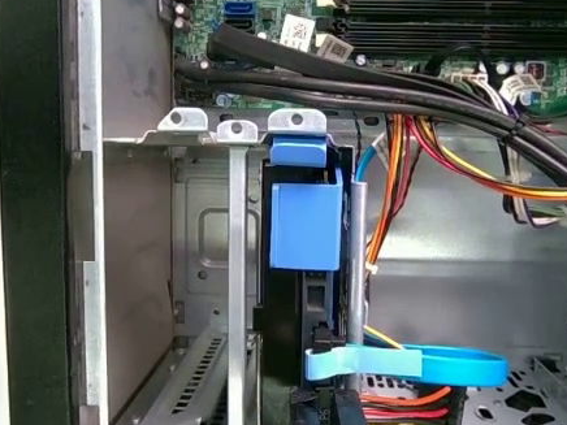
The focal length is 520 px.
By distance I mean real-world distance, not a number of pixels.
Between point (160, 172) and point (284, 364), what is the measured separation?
6.25 inches

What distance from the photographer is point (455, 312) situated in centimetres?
31.2

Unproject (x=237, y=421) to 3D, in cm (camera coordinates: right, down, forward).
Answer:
(-1.5, 6.8, 16.7)

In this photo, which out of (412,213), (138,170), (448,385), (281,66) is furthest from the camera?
(412,213)

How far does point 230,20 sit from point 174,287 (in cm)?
16.1

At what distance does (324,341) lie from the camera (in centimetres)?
15.4

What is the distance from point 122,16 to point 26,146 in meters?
0.10

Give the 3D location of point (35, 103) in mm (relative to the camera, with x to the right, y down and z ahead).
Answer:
(-67, -30, 139)

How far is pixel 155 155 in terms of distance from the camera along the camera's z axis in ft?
0.91

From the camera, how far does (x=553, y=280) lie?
0.31 meters

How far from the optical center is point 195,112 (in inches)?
6.02

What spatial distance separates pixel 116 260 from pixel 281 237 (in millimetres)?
98

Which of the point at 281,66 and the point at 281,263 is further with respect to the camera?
the point at 281,66

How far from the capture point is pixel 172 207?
31.3 cm

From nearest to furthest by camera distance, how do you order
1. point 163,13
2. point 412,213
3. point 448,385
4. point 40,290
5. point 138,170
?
point 40,290, point 448,385, point 138,170, point 163,13, point 412,213

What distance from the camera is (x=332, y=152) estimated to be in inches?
6.23

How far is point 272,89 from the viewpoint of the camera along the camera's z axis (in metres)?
0.22

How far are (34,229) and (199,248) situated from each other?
17.5 cm

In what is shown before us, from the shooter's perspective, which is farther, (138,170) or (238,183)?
(138,170)

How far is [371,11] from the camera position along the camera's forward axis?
0.897ft

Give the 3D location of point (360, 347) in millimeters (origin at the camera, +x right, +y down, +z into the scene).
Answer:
(23, 40, 152)

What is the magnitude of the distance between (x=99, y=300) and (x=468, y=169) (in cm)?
15.5

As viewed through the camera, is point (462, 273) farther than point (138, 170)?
Yes
